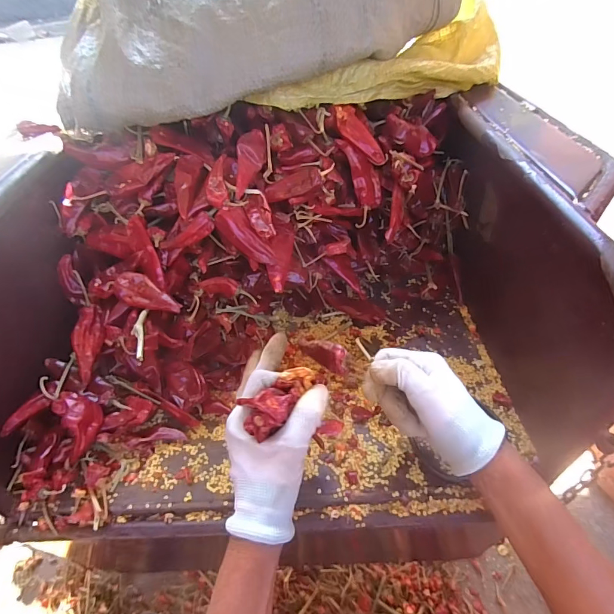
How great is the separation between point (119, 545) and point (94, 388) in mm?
466

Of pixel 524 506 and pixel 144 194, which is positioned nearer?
pixel 524 506

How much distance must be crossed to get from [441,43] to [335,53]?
0.605 feet

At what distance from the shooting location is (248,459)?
29.3cm

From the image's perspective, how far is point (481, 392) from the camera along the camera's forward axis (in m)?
0.43

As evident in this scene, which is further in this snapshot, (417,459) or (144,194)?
(144,194)

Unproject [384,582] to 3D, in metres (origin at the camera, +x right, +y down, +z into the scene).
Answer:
(0.133, 0.476, 0.649)

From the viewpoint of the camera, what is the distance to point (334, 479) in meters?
0.37

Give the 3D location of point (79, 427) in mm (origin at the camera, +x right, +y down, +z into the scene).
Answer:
(-225, 119, 371)

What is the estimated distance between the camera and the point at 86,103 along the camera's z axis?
0.41 metres

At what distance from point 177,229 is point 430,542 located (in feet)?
2.33

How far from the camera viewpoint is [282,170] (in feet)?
1.47

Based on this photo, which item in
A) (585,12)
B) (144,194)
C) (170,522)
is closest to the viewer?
(170,522)

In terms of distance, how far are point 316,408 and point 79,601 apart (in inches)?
26.62

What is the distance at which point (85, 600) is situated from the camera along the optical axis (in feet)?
2.12

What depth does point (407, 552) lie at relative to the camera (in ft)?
2.25

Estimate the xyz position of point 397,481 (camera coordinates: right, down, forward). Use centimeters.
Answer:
(8.9, 17.1, 36.8)

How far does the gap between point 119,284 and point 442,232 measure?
1.435 feet

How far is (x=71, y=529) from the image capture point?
1.175 feet

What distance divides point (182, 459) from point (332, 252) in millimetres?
296

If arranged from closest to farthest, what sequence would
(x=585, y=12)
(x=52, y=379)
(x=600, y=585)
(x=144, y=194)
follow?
(x=600, y=585) < (x=52, y=379) < (x=144, y=194) < (x=585, y=12)

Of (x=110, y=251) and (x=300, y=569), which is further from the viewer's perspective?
(x=300, y=569)

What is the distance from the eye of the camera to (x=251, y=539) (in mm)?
271
